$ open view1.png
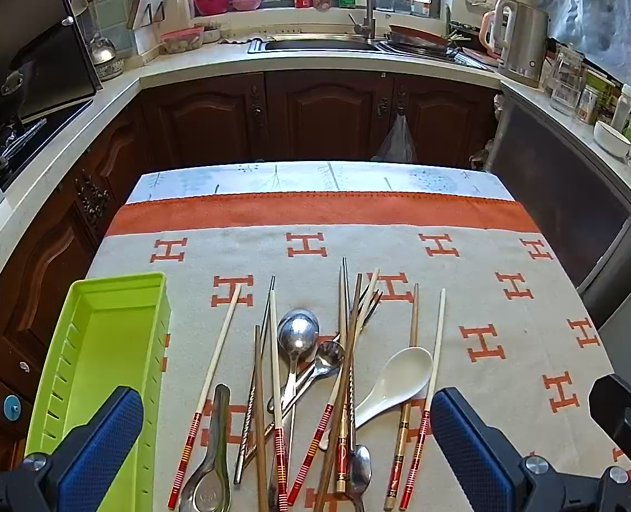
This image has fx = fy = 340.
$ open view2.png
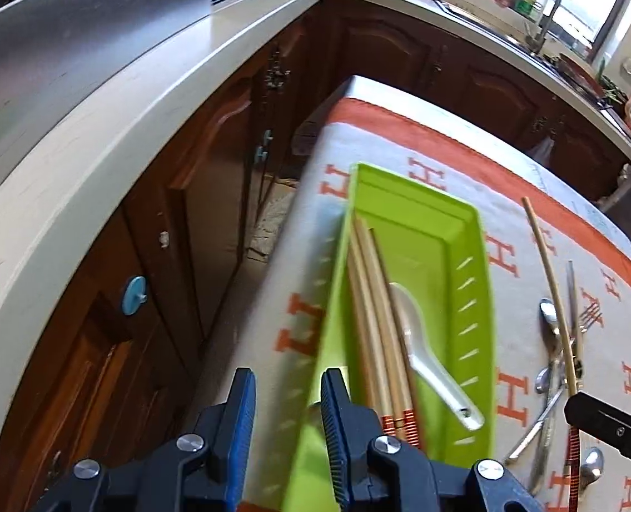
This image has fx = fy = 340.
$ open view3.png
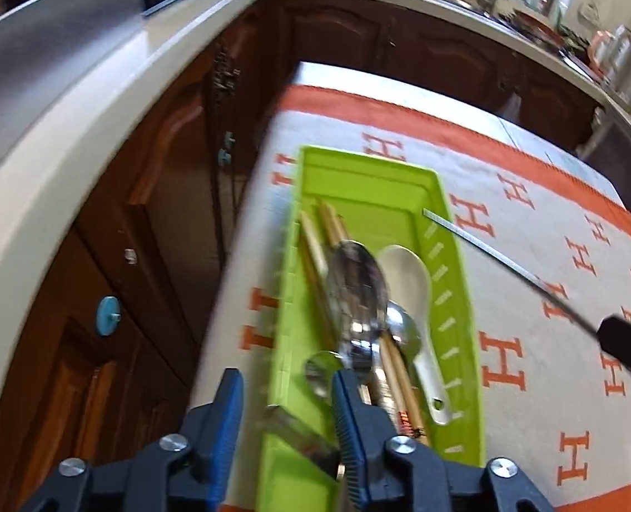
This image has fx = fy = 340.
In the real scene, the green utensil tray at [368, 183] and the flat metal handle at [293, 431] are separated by 20.8 cm, point to point.
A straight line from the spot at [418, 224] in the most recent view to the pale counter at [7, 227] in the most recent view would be 29.3 cm long.
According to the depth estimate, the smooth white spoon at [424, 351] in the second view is 21.9 cm from the camera.
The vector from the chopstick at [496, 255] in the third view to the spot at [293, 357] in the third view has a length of 21.7 cm.
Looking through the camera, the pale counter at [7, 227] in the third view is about 11.8 cm away.
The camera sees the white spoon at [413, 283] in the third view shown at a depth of 23.3 cm.
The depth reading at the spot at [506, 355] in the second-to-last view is 25.5 cm.
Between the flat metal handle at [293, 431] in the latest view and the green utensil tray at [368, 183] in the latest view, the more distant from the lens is the green utensil tray.
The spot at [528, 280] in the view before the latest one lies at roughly 31.6 cm from the camera.
